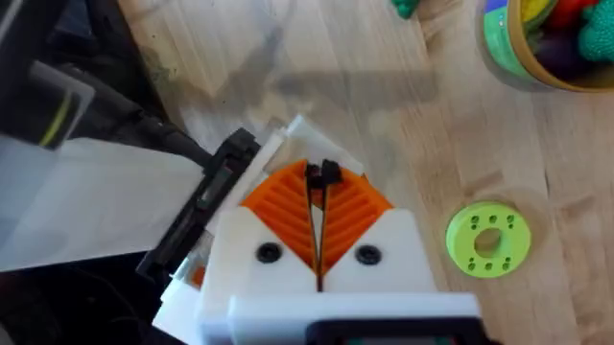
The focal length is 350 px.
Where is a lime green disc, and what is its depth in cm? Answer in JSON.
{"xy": [489, 233], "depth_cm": 41.2}
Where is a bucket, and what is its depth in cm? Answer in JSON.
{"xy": [504, 27], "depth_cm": 30.4}
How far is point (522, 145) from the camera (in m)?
0.398
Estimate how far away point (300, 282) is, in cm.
11.6
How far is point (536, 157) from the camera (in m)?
0.401
